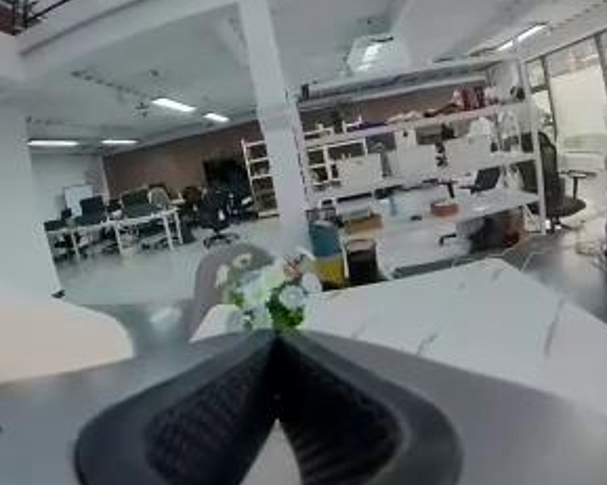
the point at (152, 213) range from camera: 548cm
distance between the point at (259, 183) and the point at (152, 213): 209cm
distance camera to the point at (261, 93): 218cm
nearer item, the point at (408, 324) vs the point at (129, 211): The point at (408, 324)
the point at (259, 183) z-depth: 582cm
